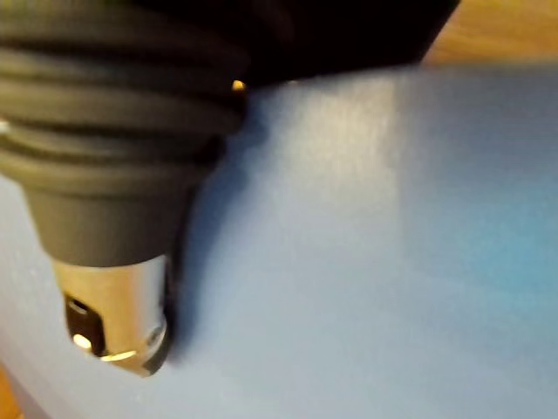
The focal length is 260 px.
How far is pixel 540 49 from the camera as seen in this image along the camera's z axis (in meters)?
0.08

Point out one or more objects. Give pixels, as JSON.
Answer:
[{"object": "blue folder", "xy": [376, 243]}]

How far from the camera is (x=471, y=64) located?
0.09 meters

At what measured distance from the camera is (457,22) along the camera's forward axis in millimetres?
74

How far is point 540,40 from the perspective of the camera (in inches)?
3.18

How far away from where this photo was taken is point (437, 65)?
3.85 inches

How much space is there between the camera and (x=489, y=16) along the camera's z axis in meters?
0.08

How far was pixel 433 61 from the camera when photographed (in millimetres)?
98
